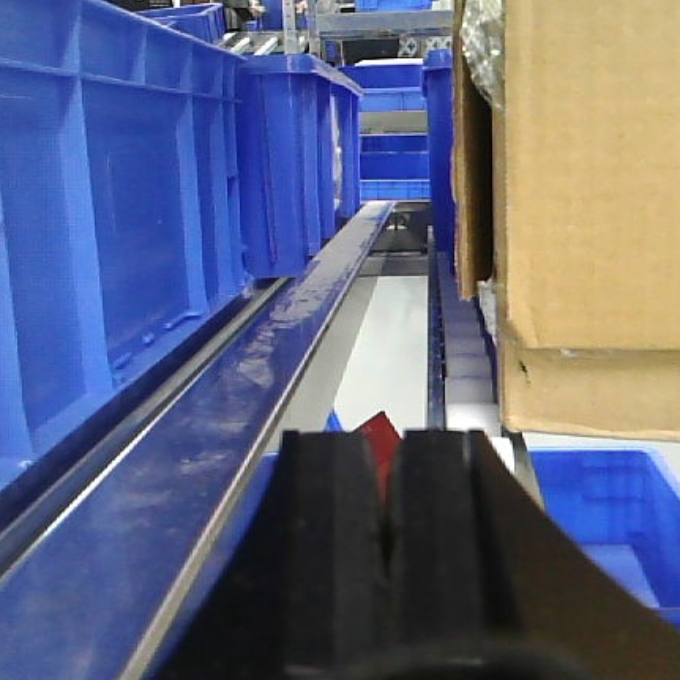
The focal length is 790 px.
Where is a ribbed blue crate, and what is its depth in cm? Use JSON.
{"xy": [619, 502], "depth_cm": 110.0}
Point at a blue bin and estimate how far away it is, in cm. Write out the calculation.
Location: (298, 166)
Edge pixels: (300, 56), (300, 272)
Apparent span = 272 - 56 = 216 px
Physical span ≈ 16.5 cm
Distance from the camera = focal length · physical span / apparent span = 790 · 16.5 / 216 = 60.3 cm
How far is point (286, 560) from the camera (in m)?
0.081
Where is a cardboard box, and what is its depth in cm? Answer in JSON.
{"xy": [674, 205], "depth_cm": 27.2}
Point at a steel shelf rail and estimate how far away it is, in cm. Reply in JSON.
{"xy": [95, 594], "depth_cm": 20.8}
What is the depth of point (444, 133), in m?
0.628
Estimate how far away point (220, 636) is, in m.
0.071
